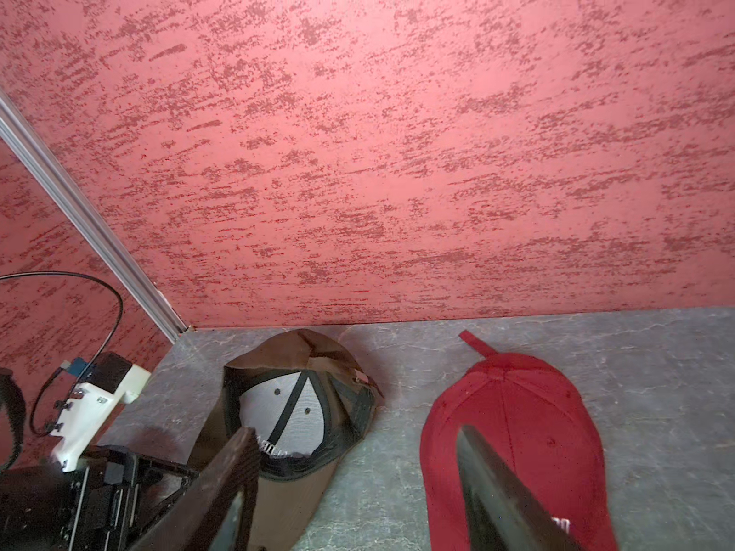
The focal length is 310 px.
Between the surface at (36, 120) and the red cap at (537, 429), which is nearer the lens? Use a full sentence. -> Depth-wise, of the red cap at (537, 429) and the surface at (36, 120), the nearer is the red cap at (537, 429).
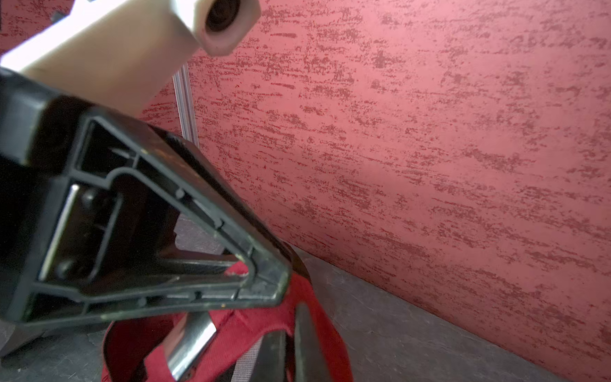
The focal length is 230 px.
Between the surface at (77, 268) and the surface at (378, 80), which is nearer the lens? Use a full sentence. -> Depth-wise, of the surface at (378, 80) and the surface at (77, 268), the nearer is the surface at (77, 268).
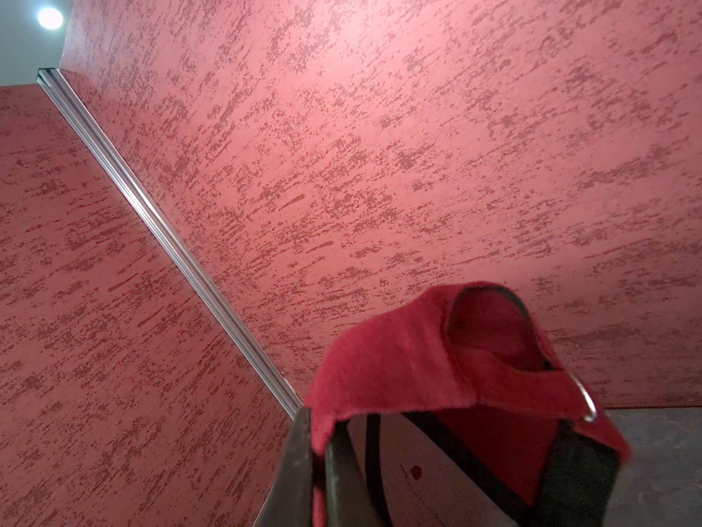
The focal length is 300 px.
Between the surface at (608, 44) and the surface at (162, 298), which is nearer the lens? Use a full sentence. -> Depth-wise, of the surface at (162, 298) and the surface at (608, 44), the nearer is the surface at (608, 44).
